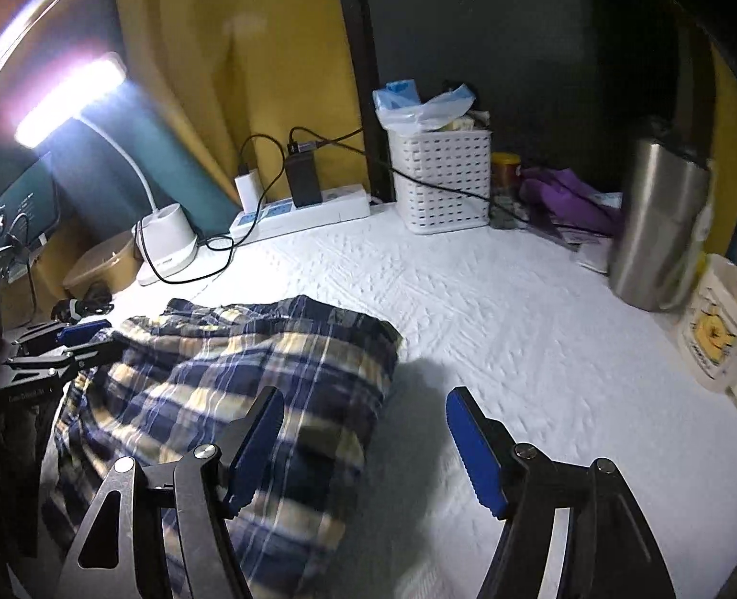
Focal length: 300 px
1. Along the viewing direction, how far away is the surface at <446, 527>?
11.3 centimetres or so.
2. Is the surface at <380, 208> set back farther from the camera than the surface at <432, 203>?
Yes
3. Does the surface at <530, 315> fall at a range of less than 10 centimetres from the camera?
No
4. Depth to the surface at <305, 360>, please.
It's 14.2 centimetres away.
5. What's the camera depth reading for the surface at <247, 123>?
Looks like 32.1 centimetres.
